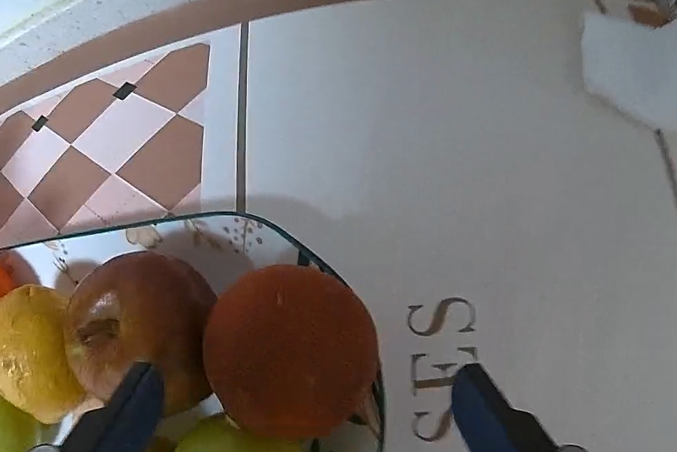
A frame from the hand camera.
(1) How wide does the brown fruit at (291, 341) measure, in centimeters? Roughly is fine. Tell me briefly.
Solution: roughly 5 cm
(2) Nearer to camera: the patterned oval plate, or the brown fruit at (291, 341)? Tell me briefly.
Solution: the brown fruit
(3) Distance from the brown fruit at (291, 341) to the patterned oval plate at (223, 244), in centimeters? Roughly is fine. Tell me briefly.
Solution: ~8 cm
